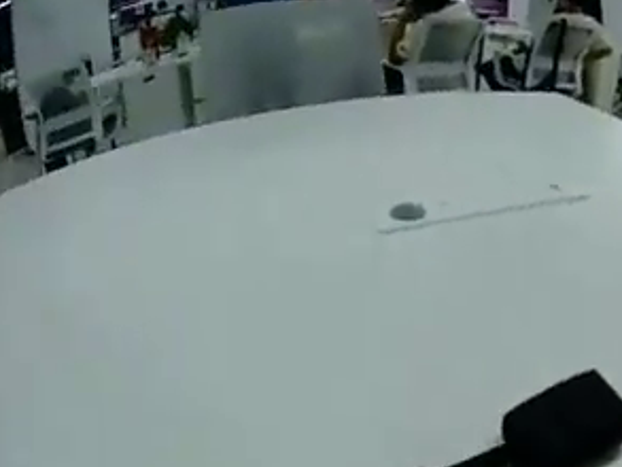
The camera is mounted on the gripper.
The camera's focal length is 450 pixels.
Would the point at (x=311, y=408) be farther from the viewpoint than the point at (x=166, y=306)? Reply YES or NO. NO
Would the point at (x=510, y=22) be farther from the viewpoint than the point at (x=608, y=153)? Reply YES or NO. YES
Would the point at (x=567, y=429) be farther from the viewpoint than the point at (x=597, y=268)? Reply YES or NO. NO
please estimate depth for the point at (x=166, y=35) about 132.3 inches
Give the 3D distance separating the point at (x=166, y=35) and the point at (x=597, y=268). about 148.1 inches
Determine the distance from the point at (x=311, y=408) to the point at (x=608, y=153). about 26.7 inches
